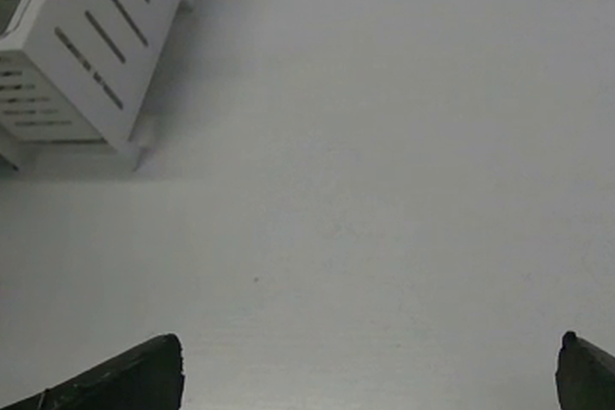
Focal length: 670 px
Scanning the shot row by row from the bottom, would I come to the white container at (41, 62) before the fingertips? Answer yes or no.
No
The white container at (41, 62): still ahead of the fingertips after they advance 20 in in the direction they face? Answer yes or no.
No
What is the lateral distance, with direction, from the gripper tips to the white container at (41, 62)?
Left 21.5 cm
